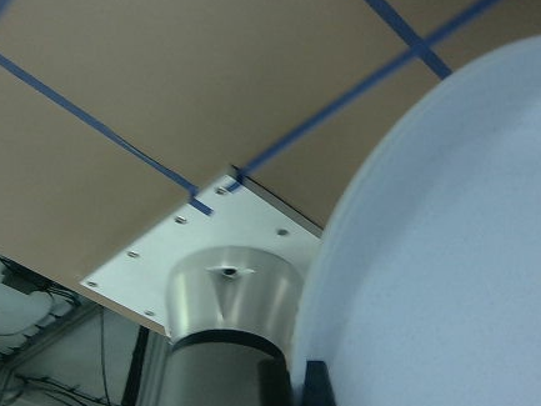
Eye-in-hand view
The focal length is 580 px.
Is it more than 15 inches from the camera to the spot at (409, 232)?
No

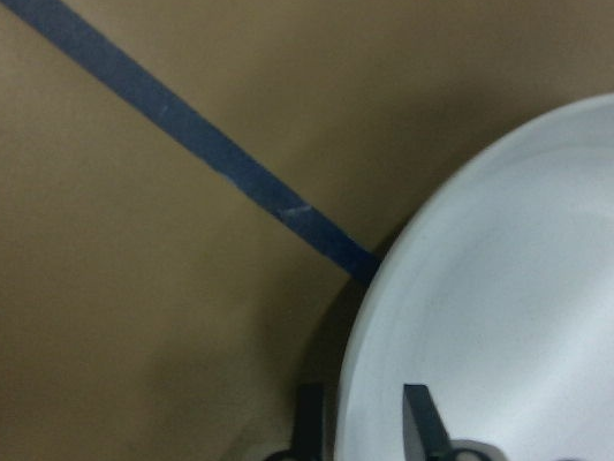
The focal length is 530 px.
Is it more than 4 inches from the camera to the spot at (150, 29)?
Yes

